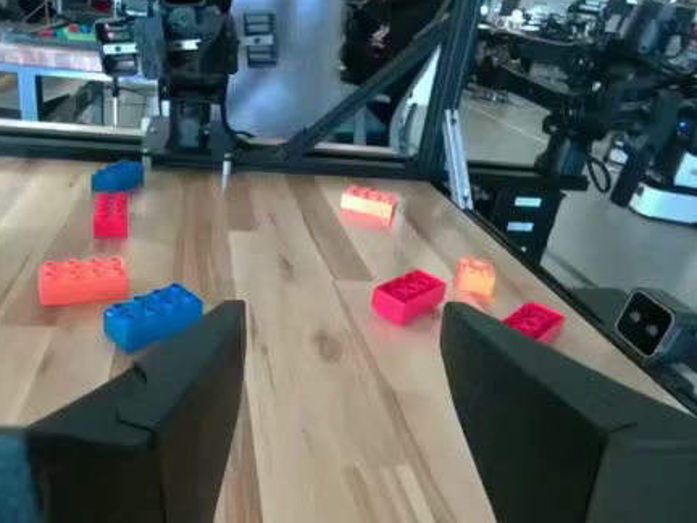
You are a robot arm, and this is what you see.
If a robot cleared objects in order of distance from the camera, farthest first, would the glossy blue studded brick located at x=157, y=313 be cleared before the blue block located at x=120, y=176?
no

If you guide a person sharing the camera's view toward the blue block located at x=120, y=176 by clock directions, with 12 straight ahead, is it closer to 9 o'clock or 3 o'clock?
9 o'clock

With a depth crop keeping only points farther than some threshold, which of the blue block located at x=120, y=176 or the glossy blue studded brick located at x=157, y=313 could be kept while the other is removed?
the blue block

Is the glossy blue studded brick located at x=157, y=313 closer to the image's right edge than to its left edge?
no

